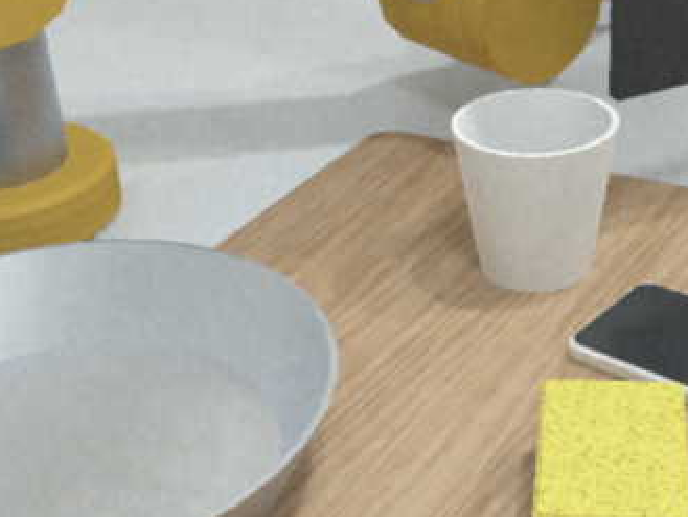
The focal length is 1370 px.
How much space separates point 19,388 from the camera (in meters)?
0.629

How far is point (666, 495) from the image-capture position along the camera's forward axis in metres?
0.482

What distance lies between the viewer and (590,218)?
2.161ft

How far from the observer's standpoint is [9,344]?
2.142 ft
